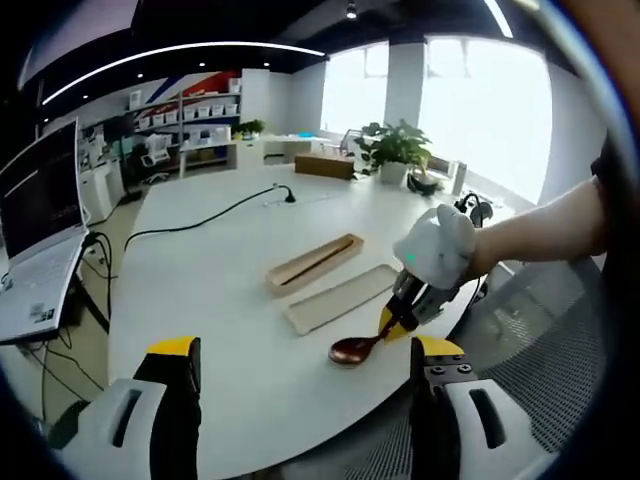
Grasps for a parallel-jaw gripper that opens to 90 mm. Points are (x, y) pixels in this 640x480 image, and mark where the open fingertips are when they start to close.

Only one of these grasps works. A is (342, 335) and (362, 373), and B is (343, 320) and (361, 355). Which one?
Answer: A

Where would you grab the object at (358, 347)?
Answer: [[345, 334], [368, 369]]

